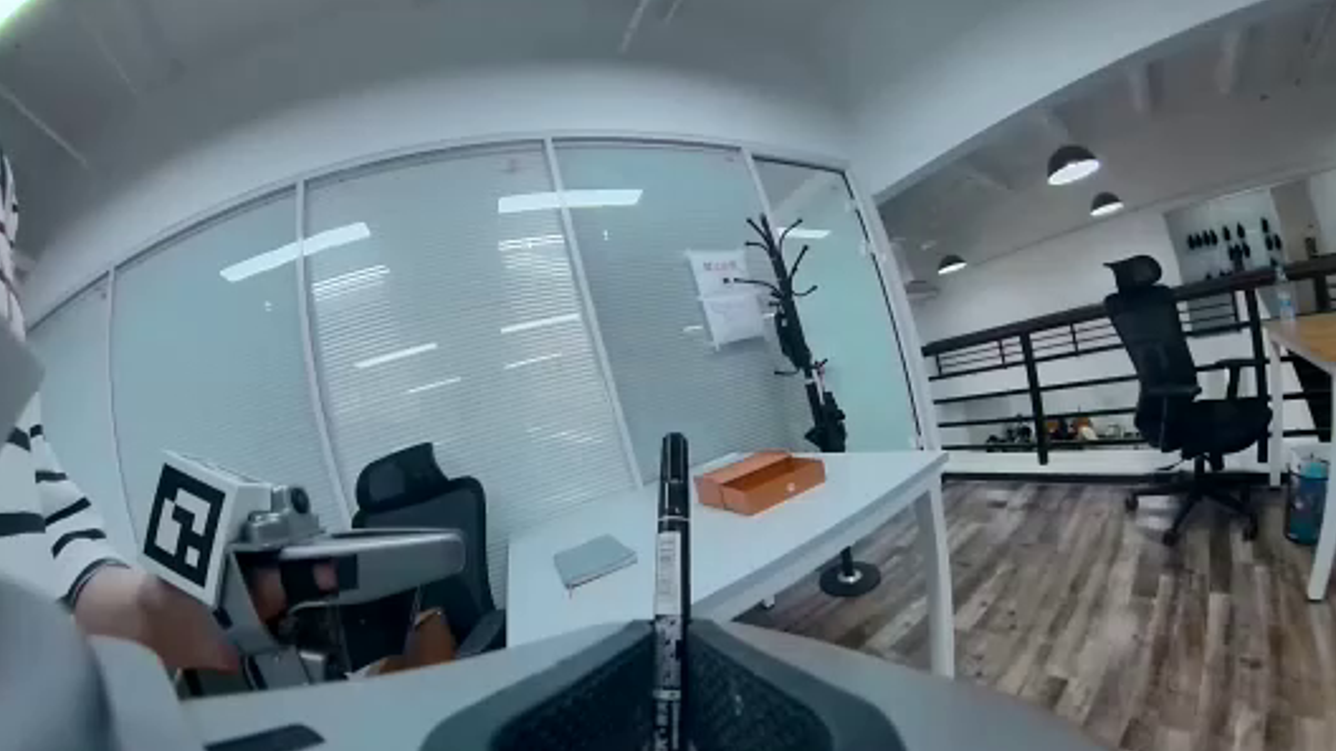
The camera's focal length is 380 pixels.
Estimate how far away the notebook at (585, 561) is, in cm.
82.1
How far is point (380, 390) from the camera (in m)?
1.217
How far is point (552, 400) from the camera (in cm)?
147.1
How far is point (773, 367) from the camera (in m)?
1.911
